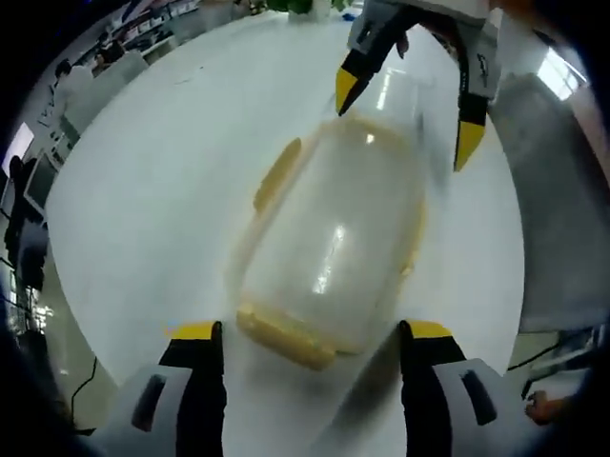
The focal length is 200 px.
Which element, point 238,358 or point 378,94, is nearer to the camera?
point 238,358

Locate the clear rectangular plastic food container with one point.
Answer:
(329,257)

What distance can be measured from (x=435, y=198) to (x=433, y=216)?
0.77 inches

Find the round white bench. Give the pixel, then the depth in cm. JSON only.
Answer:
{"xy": [152, 190], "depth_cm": 16.4}

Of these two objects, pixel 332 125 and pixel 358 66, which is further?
pixel 332 125

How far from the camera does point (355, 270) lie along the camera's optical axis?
0.133 metres

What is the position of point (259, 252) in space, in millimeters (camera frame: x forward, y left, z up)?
(139, 36, -17)

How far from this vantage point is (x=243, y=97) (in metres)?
0.216

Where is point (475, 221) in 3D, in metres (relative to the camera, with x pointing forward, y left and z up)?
(0.146, -0.156, 0.007)

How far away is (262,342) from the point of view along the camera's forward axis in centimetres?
11.6

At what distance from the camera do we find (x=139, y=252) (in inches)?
5.48

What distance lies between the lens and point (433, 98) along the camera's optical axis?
0.223 m

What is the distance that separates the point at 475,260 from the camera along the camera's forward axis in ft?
0.434

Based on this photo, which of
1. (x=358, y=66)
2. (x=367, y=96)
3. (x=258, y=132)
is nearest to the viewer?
(x=358, y=66)

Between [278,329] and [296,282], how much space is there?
3.5cm

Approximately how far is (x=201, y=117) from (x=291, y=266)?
223mm

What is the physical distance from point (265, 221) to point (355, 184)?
0.078 metres

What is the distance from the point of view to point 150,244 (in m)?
0.142

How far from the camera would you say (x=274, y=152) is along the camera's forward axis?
174 millimetres

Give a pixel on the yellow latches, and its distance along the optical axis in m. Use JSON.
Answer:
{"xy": [276, 175], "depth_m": 0.164}
